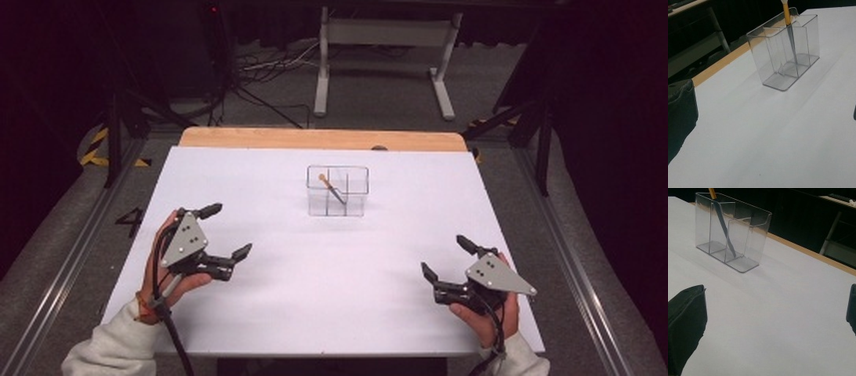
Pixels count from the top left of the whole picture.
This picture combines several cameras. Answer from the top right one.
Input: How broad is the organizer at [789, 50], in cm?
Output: approx. 13.8 centimetres
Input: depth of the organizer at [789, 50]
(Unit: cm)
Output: approx. 27.4 centimetres
